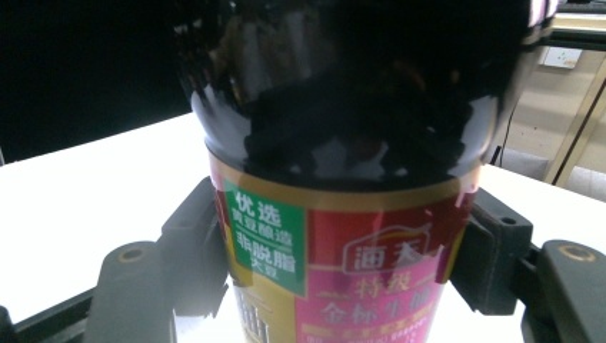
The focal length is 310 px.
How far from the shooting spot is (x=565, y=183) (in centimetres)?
122.5

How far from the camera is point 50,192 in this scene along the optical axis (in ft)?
1.049

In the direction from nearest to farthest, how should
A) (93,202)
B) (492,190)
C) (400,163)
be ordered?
(400,163) < (93,202) < (492,190)

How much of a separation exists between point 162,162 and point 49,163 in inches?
5.32

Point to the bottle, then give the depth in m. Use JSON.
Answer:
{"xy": [336, 177], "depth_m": 0.049}

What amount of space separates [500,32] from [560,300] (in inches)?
1.78

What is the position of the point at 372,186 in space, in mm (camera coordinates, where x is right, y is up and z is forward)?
(11, -2, 50)

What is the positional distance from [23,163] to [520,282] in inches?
19.18

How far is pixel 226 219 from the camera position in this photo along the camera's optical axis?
6.3 centimetres

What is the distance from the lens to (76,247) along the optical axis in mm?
253

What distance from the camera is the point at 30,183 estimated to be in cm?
33.4

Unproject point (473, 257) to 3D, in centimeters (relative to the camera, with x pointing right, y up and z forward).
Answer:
(4.1, -2.1, 7.5)

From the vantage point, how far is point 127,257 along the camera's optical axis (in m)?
0.062

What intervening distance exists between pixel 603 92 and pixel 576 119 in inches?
4.38

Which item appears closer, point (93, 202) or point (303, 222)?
point (303, 222)

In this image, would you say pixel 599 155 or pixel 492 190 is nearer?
pixel 492 190

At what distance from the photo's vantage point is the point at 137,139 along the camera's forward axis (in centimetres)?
42.1

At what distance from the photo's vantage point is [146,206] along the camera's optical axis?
11.77 inches
